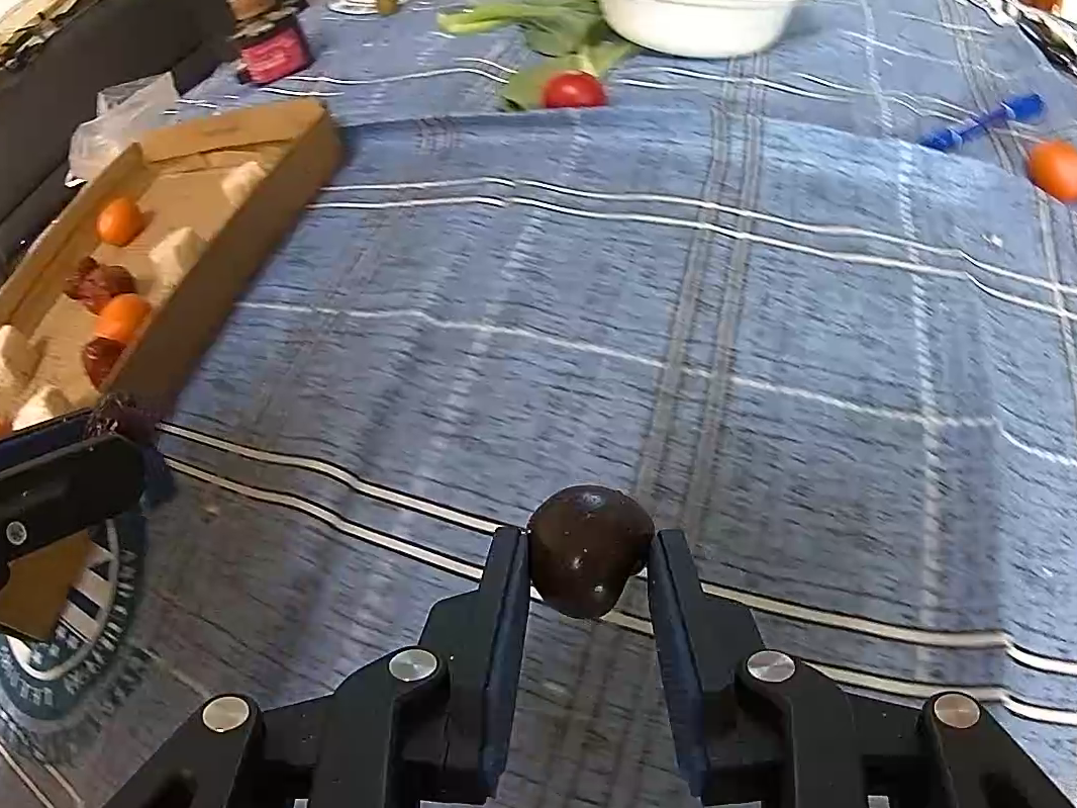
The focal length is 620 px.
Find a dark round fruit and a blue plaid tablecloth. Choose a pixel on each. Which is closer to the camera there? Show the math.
Dark round fruit: at (588, 561), depth ≈ 11.4 cm
Blue plaid tablecloth: at (793, 345), depth ≈ 20.3 cm
Comparison: 11.4 < 20.3
Closer: dark round fruit
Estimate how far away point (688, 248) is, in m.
0.237
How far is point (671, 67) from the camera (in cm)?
32.7
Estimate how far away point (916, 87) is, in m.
0.298
